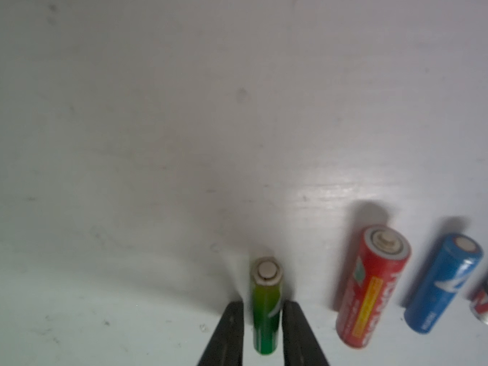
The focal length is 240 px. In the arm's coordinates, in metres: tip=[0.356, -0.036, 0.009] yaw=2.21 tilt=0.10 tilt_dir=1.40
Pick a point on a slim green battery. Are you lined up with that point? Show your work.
Slim green battery: at (266, 315)
Spot straight below the gripper: (266, 314)
Gap right in the picture ≈ 0.000 m
Gap up in the picture ≈ 0.010 m
Picture right, in the arm's axes = (cos(yaw), sin(yaw)) = (cos(2.21), sin(2.21)) = (-0.597, 0.803)
Picture up, in the arm's axes = (-sin(yaw), cos(yaw)) = (-0.803, -0.597)
Move = gap right * picture right + gap up * picture up = 0.000 * (-0.597, 0.803) + 0.010 * (-0.803, -0.597) = (-0.008, -0.006) m
Goal = tip + move = (0.356, -0.036) + (-0.008, -0.006) = (0.348, -0.042) m
Length of the move = sqrt((-0.008)^2 + (-0.006)^2) = 0.010 m
Lined up (within 0.02 m)? 0.010 < 0.02, so yes
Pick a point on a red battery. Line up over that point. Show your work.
Red battery: at (372, 285)
Spot straight below the gripper: (266, 314)
Gap right in the picture ≈ 0.032 m
Gap up in the picture ≈ 0.028 m
Picture right, in the arm's axes = (cos(yaw), sin(yaw)) = (cos(2.21), sin(2.21)) = (-0.597, 0.803)
Picture up, in the arm's axes = (-sin(yaw), cos(yaw)) = (-0.803, -0.597)
Move = gap right * picture right + gap up * picture up = 0.032 * (-0.597, 0.803) + 0.028 * (-0.803, -0.597) = (-0.042, 0.009) m
Goal = tip + move = (0.356, -0.036) + (-0.042, 0.009) = (0.314, -0.027) m
Length of the move = sqrt((-0.042)^2 + 0.009^2) = 0.043 m
Lined up already (within 0.02 m)? 0.043 >= 0.02, so no
